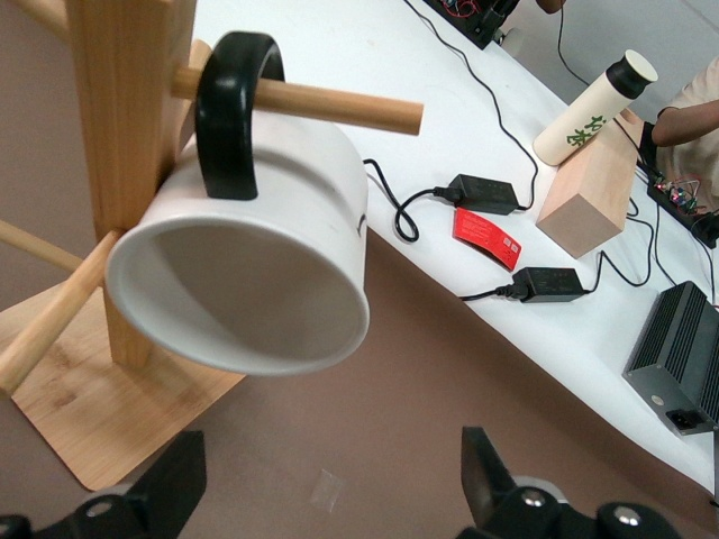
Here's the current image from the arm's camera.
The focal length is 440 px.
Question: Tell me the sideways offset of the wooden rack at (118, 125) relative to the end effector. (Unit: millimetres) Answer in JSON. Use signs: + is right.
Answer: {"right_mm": -69}

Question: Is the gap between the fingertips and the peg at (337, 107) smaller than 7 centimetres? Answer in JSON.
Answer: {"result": false}

